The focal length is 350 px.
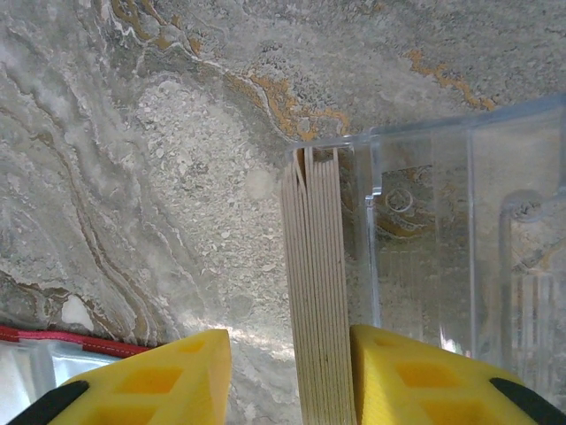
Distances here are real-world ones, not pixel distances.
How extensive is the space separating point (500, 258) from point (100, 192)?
0.17 metres

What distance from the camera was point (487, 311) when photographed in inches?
4.74

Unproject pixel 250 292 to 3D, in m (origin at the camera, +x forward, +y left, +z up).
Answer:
(0.148, 0.014, -0.034)

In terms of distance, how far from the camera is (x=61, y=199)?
17.1 cm

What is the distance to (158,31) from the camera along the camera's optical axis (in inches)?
5.51

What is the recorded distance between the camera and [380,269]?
0.13 meters

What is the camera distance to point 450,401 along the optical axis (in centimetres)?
5.8

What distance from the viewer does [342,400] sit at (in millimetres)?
83

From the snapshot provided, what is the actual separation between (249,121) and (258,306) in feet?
0.25

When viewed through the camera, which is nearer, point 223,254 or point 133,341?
point 223,254

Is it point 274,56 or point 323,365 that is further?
point 274,56

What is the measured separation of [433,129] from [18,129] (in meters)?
0.19

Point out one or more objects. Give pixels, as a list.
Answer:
- clear plastic box [442, 231]

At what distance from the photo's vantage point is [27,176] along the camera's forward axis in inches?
6.90

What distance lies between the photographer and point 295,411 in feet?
0.50

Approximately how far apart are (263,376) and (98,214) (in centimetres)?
10.9

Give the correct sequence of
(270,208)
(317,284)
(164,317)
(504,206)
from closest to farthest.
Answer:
1. (317,284)
2. (504,206)
3. (270,208)
4. (164,317)

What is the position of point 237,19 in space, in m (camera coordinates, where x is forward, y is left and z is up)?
(0.130, 0.018, 0.073)
